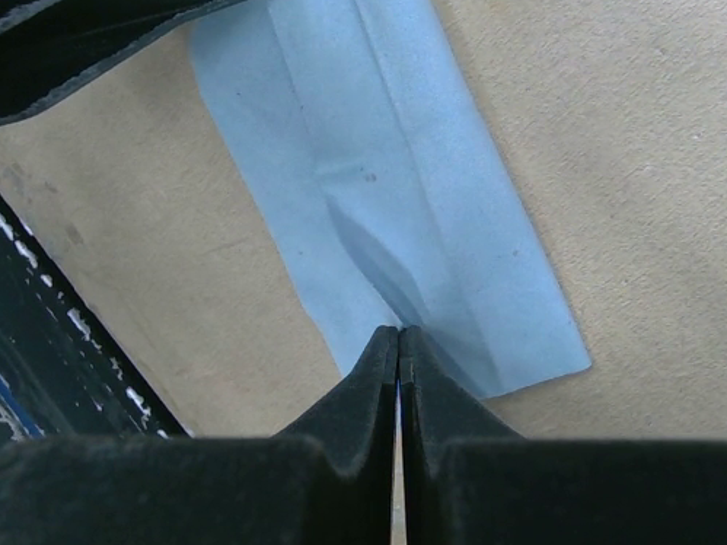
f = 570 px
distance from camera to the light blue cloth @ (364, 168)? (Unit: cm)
15.8
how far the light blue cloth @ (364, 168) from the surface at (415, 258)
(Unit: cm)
2.9
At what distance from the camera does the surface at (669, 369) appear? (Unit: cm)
13.3
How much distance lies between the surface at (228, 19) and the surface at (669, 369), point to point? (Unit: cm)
15.4
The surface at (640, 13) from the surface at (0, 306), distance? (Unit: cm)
25.3
